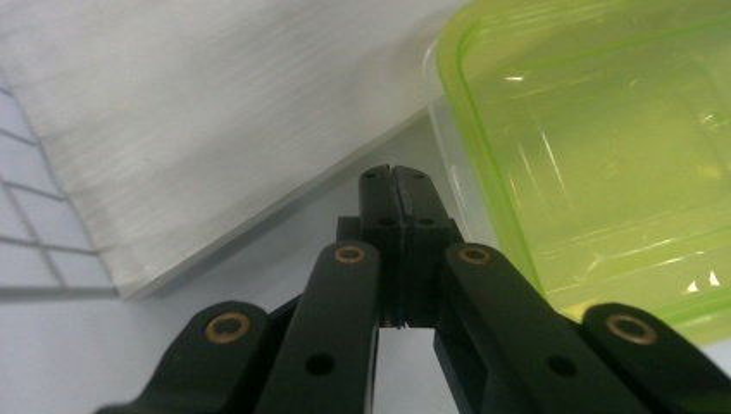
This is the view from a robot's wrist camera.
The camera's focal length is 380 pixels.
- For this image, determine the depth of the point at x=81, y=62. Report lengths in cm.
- Approximately 14.8 cm.
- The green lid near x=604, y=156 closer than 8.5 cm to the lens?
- No
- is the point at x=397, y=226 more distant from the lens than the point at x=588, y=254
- No
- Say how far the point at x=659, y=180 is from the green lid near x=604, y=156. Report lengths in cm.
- It comes to 2.5 cm.
